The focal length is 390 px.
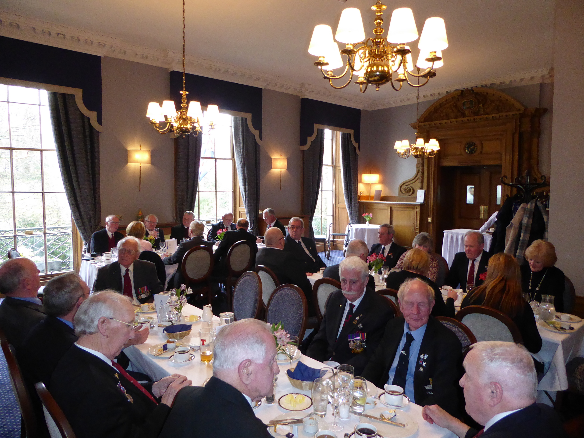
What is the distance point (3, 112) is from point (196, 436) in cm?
672

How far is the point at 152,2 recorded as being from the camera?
17.0ft

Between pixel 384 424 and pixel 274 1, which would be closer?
pixel 384 424

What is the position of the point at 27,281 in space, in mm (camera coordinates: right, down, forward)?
(-1776, 421, 2652)

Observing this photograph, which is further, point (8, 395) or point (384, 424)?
point (8, 395)

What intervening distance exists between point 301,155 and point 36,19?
5.76m

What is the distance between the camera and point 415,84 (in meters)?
8.86

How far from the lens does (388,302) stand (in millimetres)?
2738

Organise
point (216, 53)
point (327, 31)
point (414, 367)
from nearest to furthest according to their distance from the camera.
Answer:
point (414, 367) < point (327, 31) < point (216, 53)

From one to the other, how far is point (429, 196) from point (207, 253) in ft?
21.2

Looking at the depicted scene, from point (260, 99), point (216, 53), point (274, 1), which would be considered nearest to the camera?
point (274, 1)

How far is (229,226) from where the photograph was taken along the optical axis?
7.47 meters

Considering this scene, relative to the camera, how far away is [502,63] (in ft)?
25.0

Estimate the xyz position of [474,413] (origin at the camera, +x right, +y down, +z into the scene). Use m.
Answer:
(0.68, 0.72, 1.47)

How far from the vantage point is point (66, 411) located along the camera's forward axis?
1.61 meters

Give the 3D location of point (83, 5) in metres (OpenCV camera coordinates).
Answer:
(-2.79, -2.85, 5.28)

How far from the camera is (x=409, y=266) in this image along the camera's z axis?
10.8ft

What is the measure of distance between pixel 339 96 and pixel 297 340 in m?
8.58

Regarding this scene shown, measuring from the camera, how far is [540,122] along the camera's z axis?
26.6ft

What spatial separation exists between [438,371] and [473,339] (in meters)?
0.30

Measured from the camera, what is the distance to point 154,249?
233 inches

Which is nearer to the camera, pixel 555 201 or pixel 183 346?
pixel 183 346

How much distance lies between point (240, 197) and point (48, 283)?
6.66m
